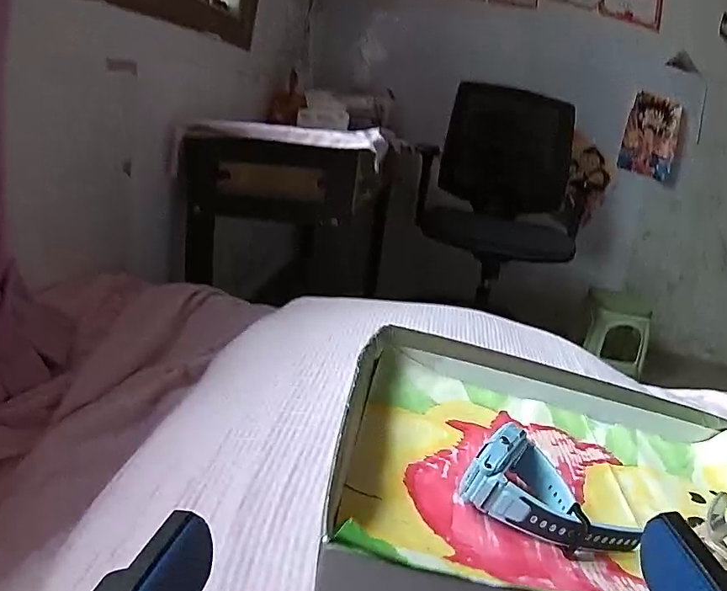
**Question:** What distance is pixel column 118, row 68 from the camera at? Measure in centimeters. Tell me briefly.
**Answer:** Along the camera's viewing axis, pixel column 118, row 68 is 75cm out.

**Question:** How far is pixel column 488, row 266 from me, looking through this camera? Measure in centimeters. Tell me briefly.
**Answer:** Relative to the camera, pixel column 488, row 266 sits at a depth of 167cm.

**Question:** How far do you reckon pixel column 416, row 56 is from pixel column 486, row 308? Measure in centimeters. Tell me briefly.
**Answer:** The segment joining pixel column 416, row 56 and pixel column 486, row 308 has a length of 106cm.

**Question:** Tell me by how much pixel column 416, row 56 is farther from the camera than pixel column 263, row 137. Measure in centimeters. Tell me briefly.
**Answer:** Pixel column 416, row 56 is farther from the camera than pixel column 263, row 137 by 99cm.

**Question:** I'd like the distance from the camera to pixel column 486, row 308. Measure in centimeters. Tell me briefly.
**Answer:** The camera sees pixel column 486, row 308 at a depth of 183cm.

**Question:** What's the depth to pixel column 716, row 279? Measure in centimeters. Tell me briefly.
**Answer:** Seen from the camera, pixel column 716, row 279 lies at a depth of 202cm.

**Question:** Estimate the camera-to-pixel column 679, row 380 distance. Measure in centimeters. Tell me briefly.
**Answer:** Looking through the camera, pixel column 679, row 380 is about 189cm away.

